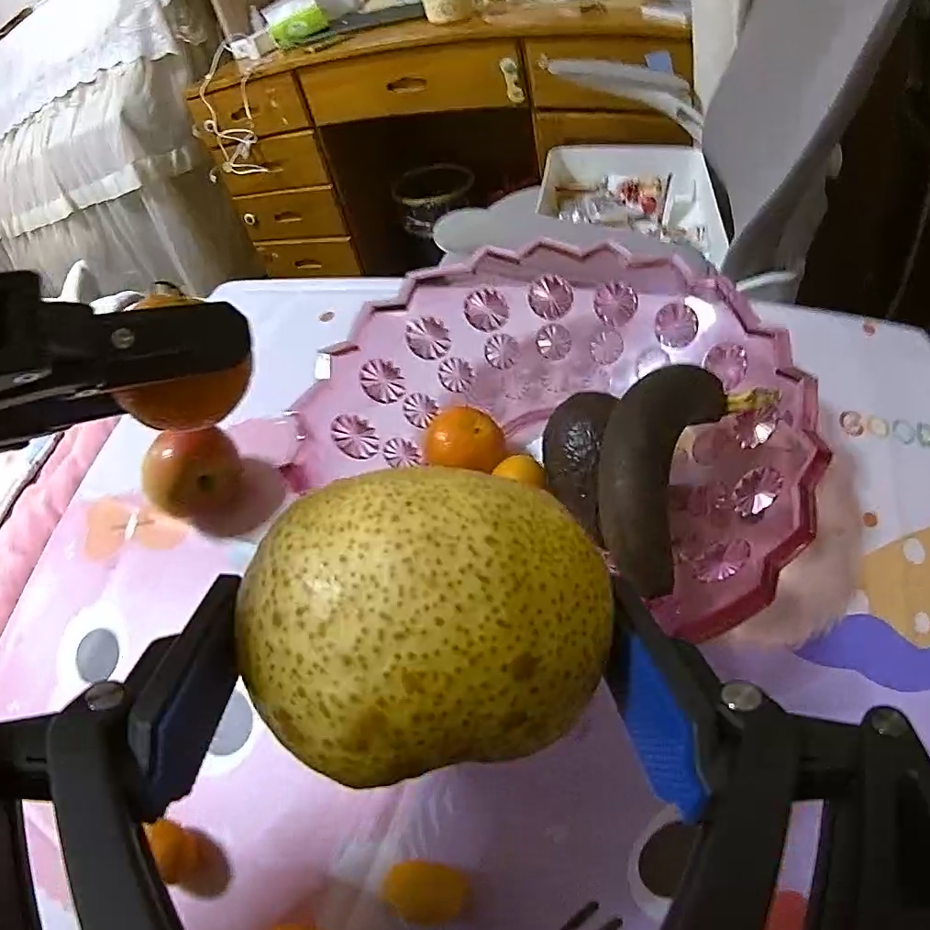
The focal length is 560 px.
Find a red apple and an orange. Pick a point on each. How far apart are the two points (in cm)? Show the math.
Red apple: pixel (192, 469), depth ≈ 32.4 cm
Orange: pixel (462, 436), depth ≈ 30.7 cm
Difference across the image ≈ 16.4 cm
Depth difference = 32.4 - 30.7 = 1.7 cm
Total distance = √(difference across the image² + depth difference²) = √(16.4² + 1.7²) = 16.5 cm
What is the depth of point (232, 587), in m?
0.110
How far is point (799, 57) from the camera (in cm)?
35.7
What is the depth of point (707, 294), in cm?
29.9
